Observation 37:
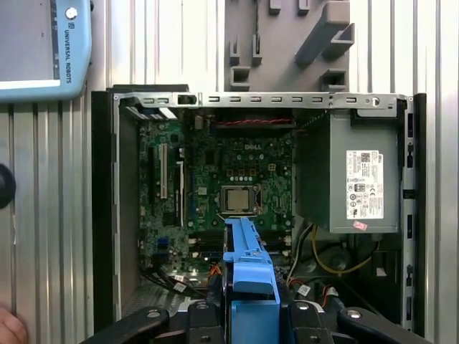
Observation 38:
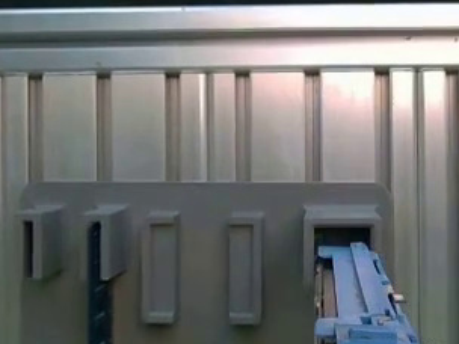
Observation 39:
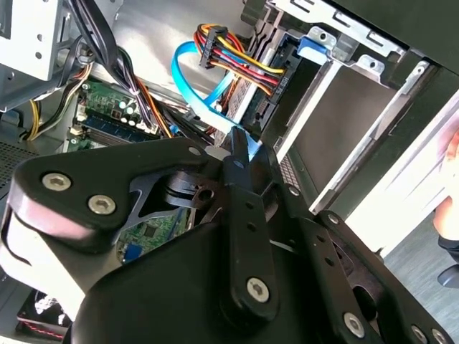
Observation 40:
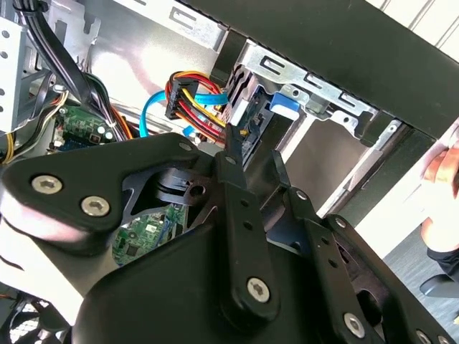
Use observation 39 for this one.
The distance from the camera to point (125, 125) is 12.8 inches.
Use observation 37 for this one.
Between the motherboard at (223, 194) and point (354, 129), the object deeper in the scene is the motherboard at (223, 194).
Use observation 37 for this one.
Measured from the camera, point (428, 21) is 18.8 inches away.
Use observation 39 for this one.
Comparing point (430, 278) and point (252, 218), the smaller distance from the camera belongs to point (252, 218).
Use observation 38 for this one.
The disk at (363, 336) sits 5.4 inches from the camera.
